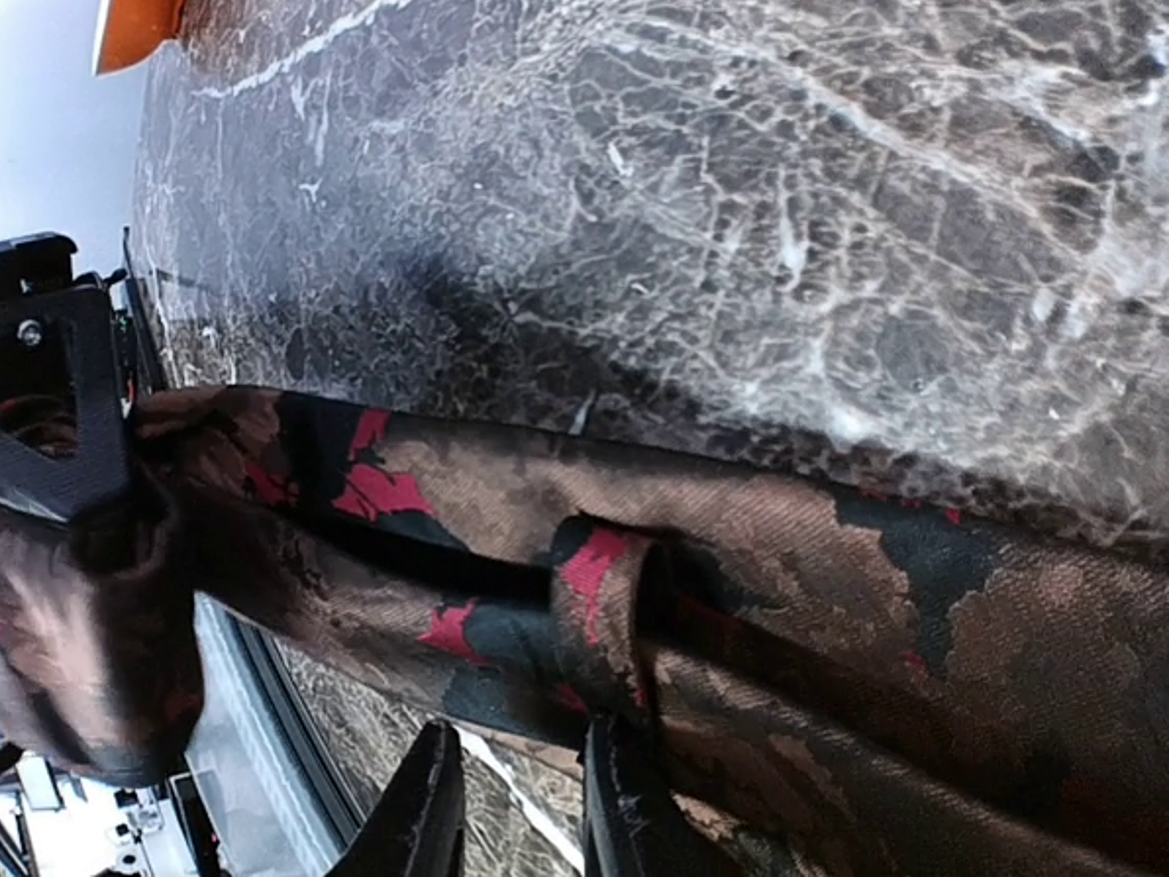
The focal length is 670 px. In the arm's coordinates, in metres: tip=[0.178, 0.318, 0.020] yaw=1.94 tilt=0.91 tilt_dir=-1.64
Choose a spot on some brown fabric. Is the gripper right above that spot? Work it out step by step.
Brown fabric: pixel (909, 689)
Where the gripper would land: (537, 742)
Error right in the picture ≈ 0.050 m
Error up in the picture ≈ 0.025 m
Picture right, in the arm's axes = (cos(yaw), sin(yaw)) = (cos(1.94), sin(1.94)) = (-0.361, 0.933)
Picture up, in the arm's axes = (-sin(yaw), cos(yaw)) = (-0.933, -0.361)
Move = error right · picture right + error up · picture up = 0.050 · (-0.361, 0.933) + 0.025 · (-0.933, -0.361) = (-0.041, 0.038) m
New position = tip + move = (0.178, 0.318) + (-0.041, 0.038) = (0.137, 0.356) m
Length of the move = √((-0.041)² + 0.038²) = 0.056 m
Lined up (within 0.02 m)? 0.056 ≥ 0.02, so no
